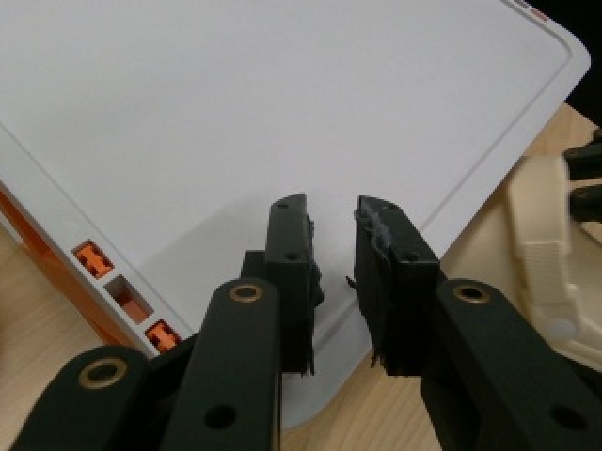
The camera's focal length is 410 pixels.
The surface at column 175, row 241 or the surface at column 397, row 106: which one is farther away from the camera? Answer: Between the surface at column 175, row 241 and the surface at column 397, row 106, the object deeper in the scene is the surface at column 397, row 106.
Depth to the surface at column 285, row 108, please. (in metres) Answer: From the viewpoint of this photo, the surface at column 285, row 108 is 0.139 metres away.
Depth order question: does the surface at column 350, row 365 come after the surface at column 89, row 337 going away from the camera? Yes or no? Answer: no
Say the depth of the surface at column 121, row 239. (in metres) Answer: In this image, the depth of the surface at column 121, row 239 is roughly 0.102 metres.
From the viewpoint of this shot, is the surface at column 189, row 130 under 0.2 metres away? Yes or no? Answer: yes
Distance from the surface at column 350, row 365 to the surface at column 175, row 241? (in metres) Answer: The distance from the surface at column 175, row 241 to the surface at column 350, row 365 is 0.054 metres.
